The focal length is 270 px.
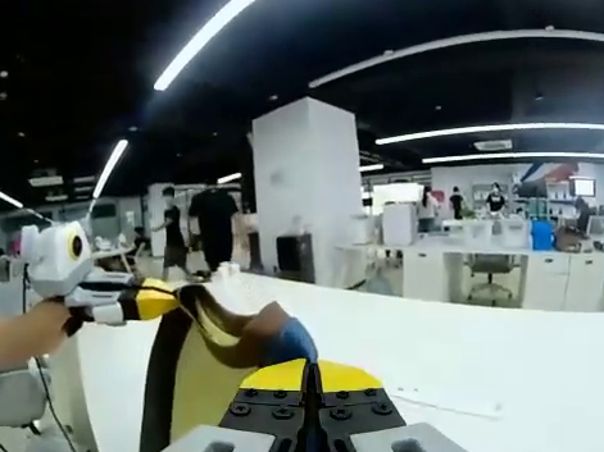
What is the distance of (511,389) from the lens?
1.241ft

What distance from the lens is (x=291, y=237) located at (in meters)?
2.958

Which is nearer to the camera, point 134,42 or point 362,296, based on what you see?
point 362,296

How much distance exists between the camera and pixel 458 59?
7.333 ft

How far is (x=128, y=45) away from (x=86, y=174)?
4434 millimetres

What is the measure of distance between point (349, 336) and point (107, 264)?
5.372m

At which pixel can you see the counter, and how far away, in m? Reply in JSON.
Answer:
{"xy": [485, 356], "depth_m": 0.538}

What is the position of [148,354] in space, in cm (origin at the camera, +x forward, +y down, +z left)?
(71.9, 41.1, 51.3)

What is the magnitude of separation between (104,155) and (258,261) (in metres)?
3.751

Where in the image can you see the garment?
[209,383]

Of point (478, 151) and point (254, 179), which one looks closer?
point (254, 179)

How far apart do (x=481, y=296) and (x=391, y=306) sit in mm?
2309

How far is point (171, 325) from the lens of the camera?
245mm

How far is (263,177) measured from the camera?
3.611 metres

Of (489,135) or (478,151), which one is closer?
(489,135)

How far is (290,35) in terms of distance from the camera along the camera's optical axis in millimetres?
2132

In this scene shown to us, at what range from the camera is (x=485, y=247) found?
1936 millimetres

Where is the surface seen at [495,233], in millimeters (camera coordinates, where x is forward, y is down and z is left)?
(1939, 41, -1684)

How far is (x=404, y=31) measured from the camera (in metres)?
2.003
